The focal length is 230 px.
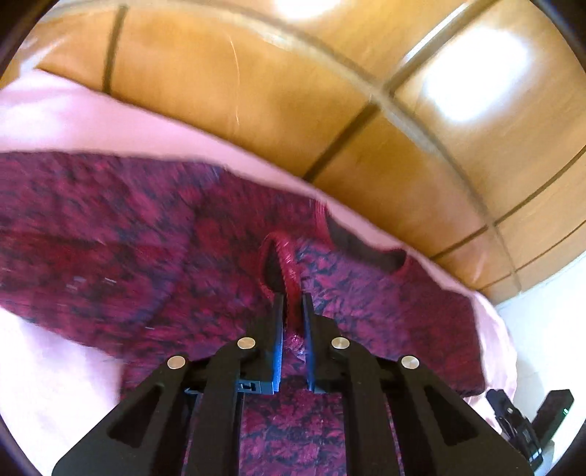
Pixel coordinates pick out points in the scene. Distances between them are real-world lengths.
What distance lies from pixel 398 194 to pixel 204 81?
0.325m

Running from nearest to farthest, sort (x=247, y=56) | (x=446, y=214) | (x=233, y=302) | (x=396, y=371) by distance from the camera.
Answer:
1. (x=396, y=371)
2. (x=233, y=302)
3. (x=247, y=56)
4. (x=446, y=214)

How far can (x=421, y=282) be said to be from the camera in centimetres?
28.4

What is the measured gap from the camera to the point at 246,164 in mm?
273

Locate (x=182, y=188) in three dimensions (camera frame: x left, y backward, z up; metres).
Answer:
(0.094, -0.172, 0.045)

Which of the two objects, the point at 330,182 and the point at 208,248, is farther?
the point at 330,182

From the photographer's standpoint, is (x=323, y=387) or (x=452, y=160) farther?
(x=452, y=160)

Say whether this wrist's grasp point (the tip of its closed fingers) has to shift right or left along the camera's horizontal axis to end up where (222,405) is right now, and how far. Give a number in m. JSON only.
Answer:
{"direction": "left", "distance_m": 0.019}

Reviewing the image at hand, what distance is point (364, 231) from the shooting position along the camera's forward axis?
0.343 m

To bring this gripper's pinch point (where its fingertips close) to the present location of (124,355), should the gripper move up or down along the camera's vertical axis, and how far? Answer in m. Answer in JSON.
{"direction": "down", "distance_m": 0.032}

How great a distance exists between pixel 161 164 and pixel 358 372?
8.17 inches

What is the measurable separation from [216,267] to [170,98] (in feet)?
0.785

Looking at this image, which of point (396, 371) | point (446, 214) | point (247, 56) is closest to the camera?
point (396, 371)

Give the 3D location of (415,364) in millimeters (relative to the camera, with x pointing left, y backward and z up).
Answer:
(-42, -61, -43)

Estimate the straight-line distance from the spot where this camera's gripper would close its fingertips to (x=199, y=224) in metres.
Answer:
0.098

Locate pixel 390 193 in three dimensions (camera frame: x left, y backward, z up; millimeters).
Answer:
(-155, -328, 75)

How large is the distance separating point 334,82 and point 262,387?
0.280 m

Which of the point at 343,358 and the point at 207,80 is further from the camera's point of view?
the point at 207,80

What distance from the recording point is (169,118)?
0.241m

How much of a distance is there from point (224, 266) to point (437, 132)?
310 mm

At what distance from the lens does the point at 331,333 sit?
87mm

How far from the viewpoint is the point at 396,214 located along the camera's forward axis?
0.359 meters

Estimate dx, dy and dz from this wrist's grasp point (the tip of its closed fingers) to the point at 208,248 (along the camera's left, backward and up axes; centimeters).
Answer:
(6.6, -3.6, 2.9)

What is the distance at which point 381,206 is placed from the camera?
349 mm

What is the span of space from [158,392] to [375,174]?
0.337 meters

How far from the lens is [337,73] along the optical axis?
19.9 cm

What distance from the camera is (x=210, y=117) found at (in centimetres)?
24.7
